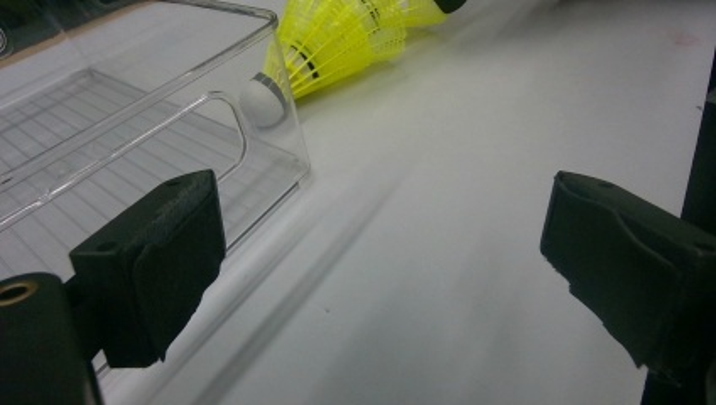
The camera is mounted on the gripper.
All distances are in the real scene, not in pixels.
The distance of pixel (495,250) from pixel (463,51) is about 186 millimeters.
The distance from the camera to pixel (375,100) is 239 millimeters.
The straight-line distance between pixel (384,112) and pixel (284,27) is 83 millimeters.
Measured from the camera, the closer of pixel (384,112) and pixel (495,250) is pixel (495,250).
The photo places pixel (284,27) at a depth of 230 millimeters.
